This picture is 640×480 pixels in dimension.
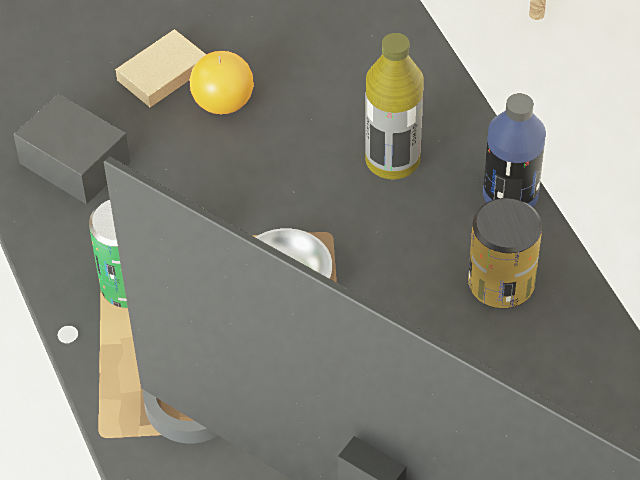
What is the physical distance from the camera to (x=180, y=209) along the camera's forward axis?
158.6cm

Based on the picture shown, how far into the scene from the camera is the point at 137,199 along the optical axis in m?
1.62

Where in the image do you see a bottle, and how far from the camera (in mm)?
[515, 152], 2092 mm

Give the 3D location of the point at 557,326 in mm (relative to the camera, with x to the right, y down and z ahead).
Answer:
(259, 94, 2084)

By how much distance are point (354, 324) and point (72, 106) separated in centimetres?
77.6

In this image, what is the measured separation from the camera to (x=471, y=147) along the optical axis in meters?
2.24

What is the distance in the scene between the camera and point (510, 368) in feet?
6.73

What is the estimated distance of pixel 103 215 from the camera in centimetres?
203.1

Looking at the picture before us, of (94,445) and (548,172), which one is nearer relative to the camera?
(94,445)

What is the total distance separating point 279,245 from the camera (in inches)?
84.39

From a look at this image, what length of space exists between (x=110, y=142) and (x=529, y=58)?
4.349 ft

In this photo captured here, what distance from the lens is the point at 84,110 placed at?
7.257 ft

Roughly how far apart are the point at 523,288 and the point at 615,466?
0.63 m

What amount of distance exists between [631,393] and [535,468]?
52.7 cm

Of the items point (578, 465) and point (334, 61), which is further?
point (334, 61)

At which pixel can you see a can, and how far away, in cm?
[504, 252], 201.4 cm

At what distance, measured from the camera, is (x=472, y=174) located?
2.21 m

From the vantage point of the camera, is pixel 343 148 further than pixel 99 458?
Yes

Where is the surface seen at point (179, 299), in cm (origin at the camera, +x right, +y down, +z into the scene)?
(-12.5, 5.3, 170.3)
